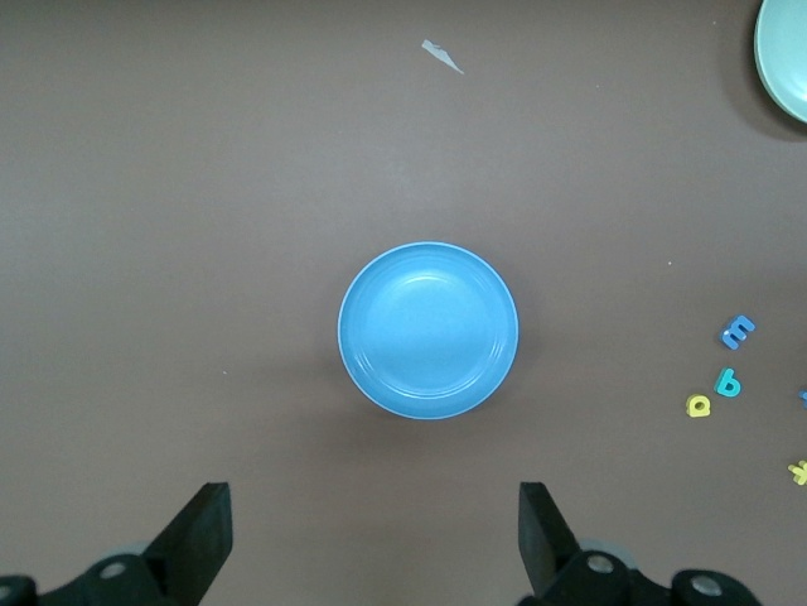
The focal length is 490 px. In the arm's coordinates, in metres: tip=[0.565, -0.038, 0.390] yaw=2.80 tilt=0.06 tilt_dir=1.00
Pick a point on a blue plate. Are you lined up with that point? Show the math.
Blue plate: at (426, 316)
Spot straight below the gripper: (403, 312)
Gap right in the picture ≈ 0.027 m
Gap up in the picture ≈ -0.004 m
Picture right, in the arm's axes = (cos(yaw), sin(yaw)) = (cos(2.80), sin(2.80)) = (-0.942, 0.335)
Picture up, in the arm's axes = (-sin(yaw), cos(yaw)) = (-0.335, -0.942)
Move = gap right × picture right + gap up × picture up = 0.027 × (-0.942, 0.335) + (-0.004) × (-0.335, -0.942) = (-0.024, 0.013) m
Goal = tip + move = (0.565, -0.038) + (-0.024, 0.013) = (0.541, -0.025) m
Length of the move = √((-0.024)² + 0.013²) = 0.027 m
Lined up (within 0.02 m)? 0.027 ≥ 0.02, so no
